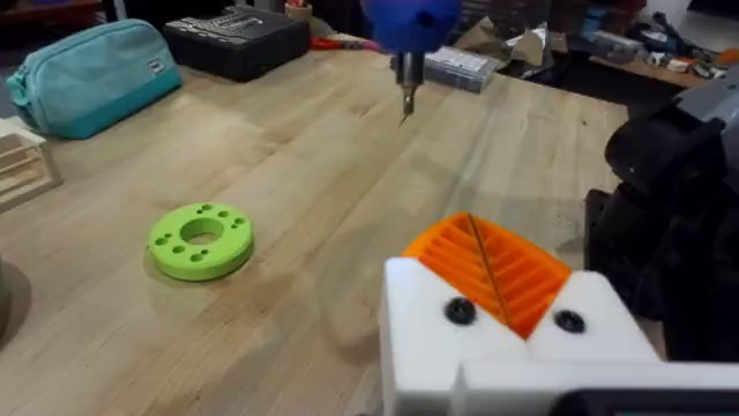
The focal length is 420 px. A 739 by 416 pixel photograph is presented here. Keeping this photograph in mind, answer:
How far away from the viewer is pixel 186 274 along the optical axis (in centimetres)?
35.0

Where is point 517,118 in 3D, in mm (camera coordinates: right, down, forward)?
(260, -160, 720)

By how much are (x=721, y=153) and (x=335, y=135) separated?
0.421 m

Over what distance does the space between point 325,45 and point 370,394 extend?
75.8 cm

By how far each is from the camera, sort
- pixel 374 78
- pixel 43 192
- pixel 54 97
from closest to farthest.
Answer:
pixel 43 192 → pixel 54 97 → pixel 374 78

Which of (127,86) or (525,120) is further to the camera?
(525,120)

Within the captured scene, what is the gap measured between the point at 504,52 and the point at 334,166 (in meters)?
1.209

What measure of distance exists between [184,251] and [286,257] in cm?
8.9

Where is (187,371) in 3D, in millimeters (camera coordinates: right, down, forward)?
(-126, 112, 296)

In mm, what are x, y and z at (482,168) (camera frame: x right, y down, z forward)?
(158, -60, 573)

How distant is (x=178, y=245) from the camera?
1.187ft

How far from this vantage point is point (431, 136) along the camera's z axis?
0.626 m

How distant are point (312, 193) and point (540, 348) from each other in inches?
15.55

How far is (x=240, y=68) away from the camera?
683mm

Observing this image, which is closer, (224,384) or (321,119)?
(224,384)

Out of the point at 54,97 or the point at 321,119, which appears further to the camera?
the point at 321,119

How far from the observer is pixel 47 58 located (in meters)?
0.476

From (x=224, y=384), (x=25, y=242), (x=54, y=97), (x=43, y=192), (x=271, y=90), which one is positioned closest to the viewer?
(x=224, y=384)

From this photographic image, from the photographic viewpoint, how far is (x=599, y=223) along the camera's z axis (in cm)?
43.0

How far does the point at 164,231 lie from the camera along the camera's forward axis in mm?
374

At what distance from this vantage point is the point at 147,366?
0.295 m

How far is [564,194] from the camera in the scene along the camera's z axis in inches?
21.40

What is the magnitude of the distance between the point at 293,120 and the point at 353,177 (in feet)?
0.528
